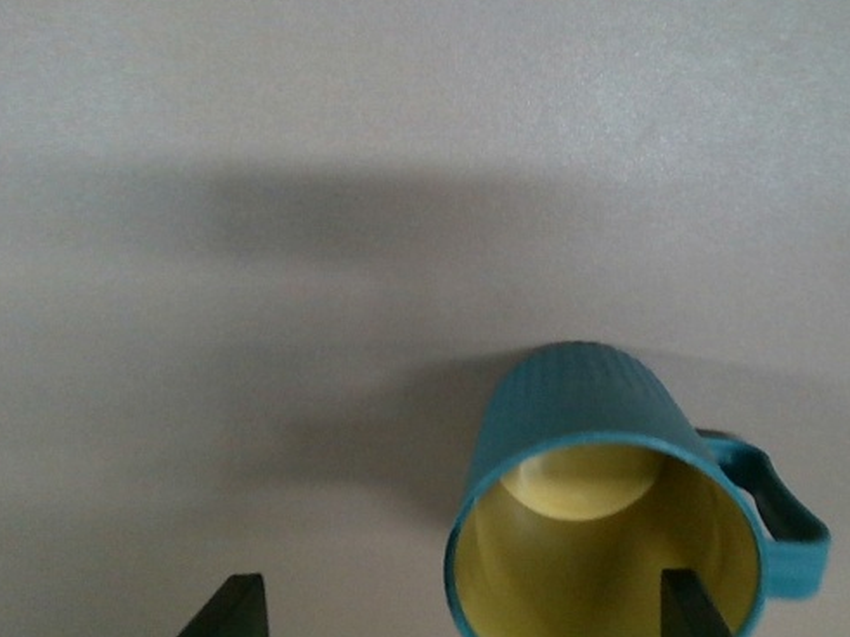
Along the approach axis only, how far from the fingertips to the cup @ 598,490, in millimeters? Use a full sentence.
Along the tool axis, the cup @ 598,490 sits beyond the tool tip by 92 millimeters.
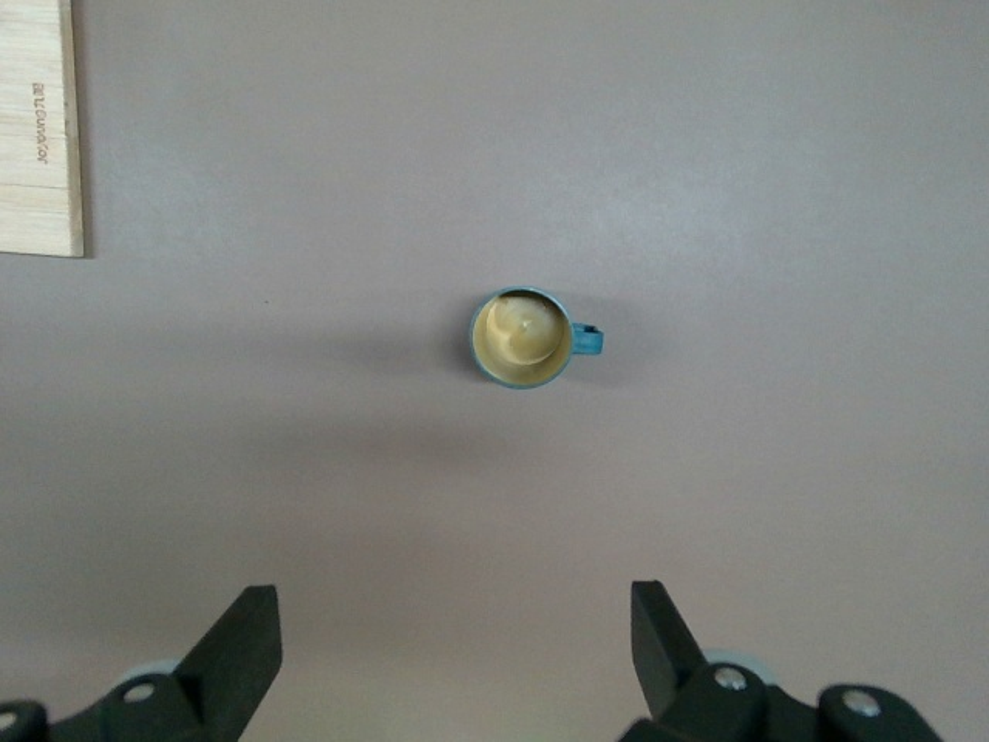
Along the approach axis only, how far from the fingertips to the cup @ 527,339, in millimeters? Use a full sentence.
Along the tool axis, the cup @ 527,339 sits beyond the tool tip by 407 millimeters.
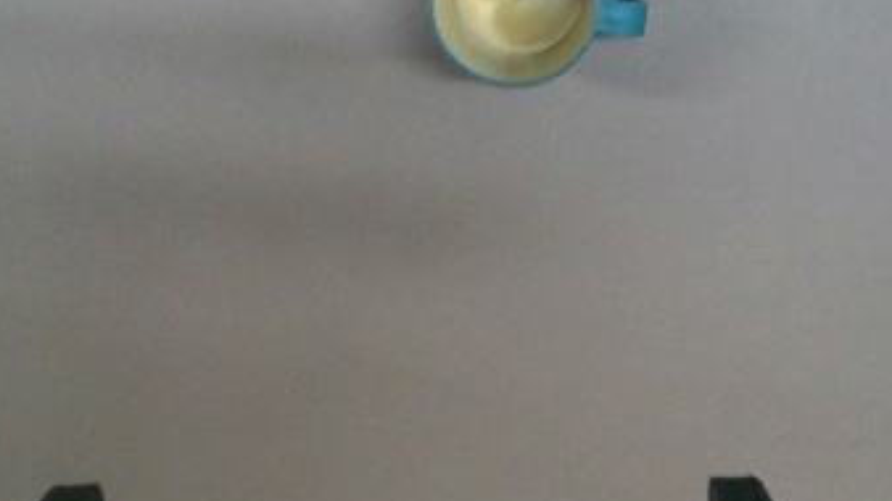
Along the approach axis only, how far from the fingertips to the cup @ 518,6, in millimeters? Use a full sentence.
Along the tool axis, the cup @ 518,6 sits beyond the tool tip by 432 millimeters.
